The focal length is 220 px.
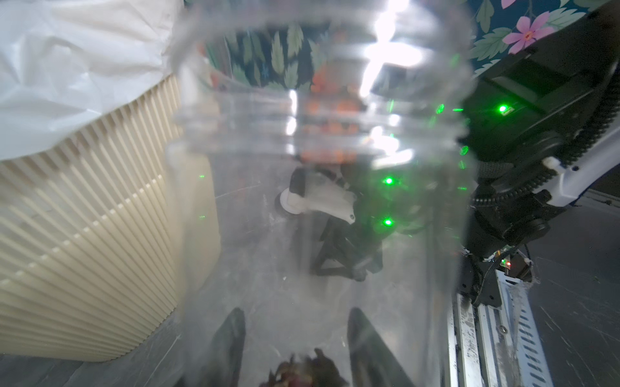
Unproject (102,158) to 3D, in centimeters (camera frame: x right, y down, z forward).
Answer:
(-12.7, -2.2, 14.0)

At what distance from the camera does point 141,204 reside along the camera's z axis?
183 mm

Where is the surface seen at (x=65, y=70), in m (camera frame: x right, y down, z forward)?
(-0.097, -0.048, 0.089)

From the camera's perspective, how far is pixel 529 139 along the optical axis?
173 millimetres

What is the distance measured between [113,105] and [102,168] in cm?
5.8

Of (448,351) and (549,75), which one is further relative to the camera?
(448,351)

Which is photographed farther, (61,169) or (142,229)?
(142,229)

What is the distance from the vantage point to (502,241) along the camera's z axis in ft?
1.02

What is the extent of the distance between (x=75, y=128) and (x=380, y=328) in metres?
0.25

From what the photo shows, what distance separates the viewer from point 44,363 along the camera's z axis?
238mm

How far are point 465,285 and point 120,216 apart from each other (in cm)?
46.7

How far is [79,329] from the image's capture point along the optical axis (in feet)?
0.61

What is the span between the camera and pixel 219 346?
70 mm

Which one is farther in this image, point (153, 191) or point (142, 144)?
point (153, 191)

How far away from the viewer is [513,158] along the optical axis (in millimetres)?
179

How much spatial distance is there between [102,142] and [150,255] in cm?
12.3

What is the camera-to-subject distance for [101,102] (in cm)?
9.9
